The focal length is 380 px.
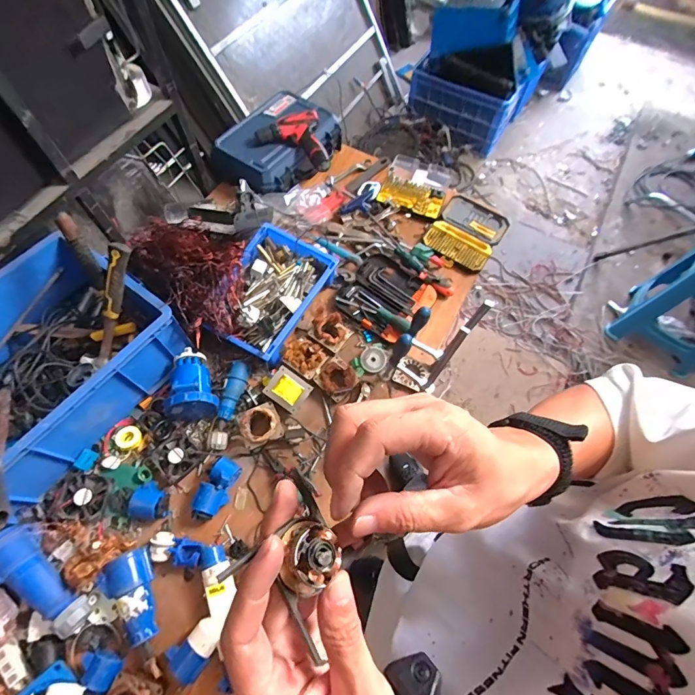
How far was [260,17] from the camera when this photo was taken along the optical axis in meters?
1.832

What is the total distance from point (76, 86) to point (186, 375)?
68.7cm

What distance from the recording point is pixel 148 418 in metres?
0.821

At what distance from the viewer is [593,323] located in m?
1.957

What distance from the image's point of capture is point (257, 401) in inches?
33.26

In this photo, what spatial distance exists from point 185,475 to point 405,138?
2293 millimetres

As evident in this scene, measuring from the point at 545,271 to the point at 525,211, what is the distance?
0.527m

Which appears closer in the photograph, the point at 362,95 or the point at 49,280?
the point at 49,280

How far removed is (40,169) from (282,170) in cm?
57.1

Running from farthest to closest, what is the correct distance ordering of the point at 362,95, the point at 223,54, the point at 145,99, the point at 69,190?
the point at 362,95 → the point at 223,54 → the point at 145,99 → the point at 69,190

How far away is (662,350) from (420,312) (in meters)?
1.802

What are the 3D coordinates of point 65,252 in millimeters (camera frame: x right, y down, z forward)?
(-625, -211, 848)

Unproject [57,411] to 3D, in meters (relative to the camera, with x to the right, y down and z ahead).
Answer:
(-0.497, 0.110, 0.656)

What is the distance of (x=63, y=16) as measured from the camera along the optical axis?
77.0cm

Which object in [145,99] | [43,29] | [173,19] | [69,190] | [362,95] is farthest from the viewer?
[362,95]

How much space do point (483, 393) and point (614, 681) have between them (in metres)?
1.570

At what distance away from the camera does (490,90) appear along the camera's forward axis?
7.579 ft

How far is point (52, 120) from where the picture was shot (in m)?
0.813

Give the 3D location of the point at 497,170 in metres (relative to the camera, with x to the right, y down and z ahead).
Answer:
(0.989, -1.166, 2.523)

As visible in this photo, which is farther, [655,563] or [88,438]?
[88,438]

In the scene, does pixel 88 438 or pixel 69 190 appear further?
pixel 69 190

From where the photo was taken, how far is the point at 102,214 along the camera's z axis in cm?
100.9

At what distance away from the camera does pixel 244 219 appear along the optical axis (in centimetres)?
92.4
